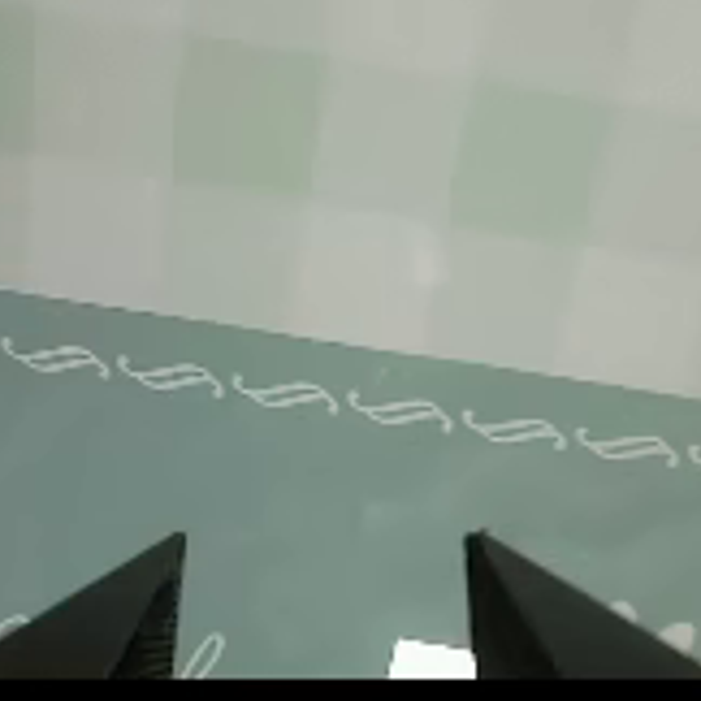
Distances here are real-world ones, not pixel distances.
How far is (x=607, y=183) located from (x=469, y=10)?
0.064 meters

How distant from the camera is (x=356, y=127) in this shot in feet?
0.944

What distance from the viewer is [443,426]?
32.2 centimetres

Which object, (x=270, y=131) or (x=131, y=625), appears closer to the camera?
(x=131, y=625)

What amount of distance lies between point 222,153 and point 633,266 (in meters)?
0.127

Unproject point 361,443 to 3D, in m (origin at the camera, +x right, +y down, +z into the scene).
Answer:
(0.003, 0.030, 0.323)

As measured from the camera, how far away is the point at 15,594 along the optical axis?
33.9 cm

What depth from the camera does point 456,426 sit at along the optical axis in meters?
0.322

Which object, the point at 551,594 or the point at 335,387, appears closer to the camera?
the point at 551,594

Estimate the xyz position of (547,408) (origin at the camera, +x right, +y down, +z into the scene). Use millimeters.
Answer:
(63, 19, 321)

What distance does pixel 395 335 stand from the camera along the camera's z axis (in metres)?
0.309

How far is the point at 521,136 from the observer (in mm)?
289

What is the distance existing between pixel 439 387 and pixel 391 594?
7.8 centimetres

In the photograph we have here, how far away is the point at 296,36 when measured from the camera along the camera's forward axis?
0.280 meters

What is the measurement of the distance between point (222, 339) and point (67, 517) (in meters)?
0.084

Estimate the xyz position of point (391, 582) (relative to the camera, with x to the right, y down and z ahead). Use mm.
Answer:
(14, 80, 340)

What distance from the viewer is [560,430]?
0.323 meters

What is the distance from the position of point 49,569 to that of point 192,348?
0.096 metres

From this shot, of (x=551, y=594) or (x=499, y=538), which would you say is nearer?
(x=551, y=594)

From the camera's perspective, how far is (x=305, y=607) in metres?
0.343

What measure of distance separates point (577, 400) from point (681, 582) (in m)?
0.077
